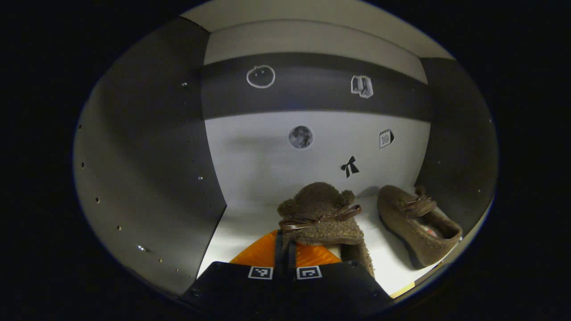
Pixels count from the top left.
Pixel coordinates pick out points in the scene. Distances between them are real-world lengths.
- Can you measure the spot at pixel [384, 208] to the spot at pixel [320, 125]? Tell me briefly.
- 20 centimeters
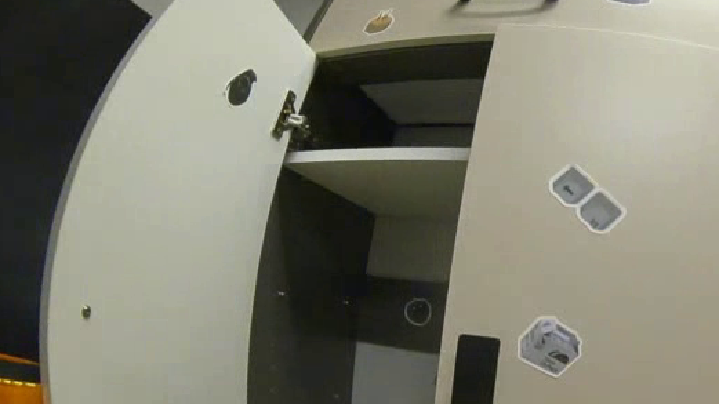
- Can you measure the spot at pixel [330, 126] to the spot at pixel [469, 186]? Tell me briefly.
- 33 centimeters
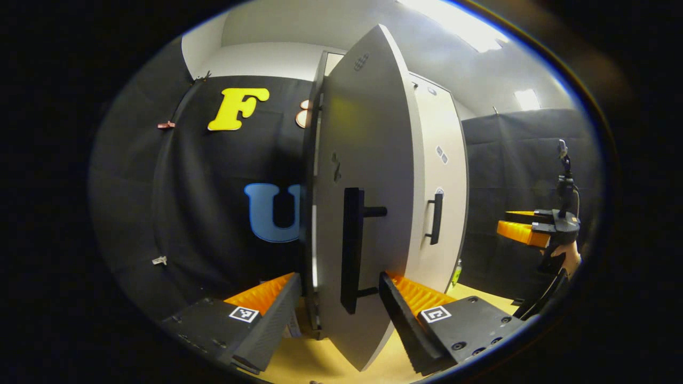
- Can you measure the spot at pixel [259, 118] to the spot at pixel [250, 250]? Tell me briefly.
- 73 centimeters
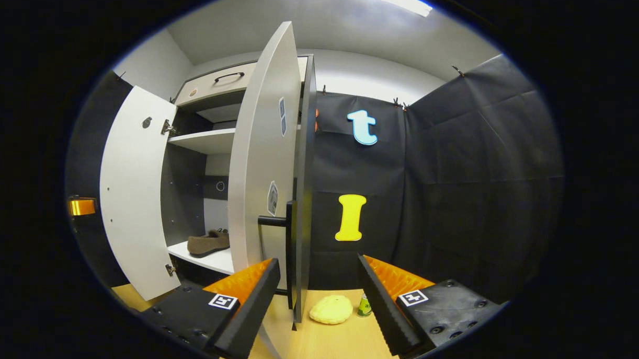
- Can you measure the spot at pixel [400, 83] to the spot at pixel [327, 197]? Tell me briefly.
- 120 centimeters
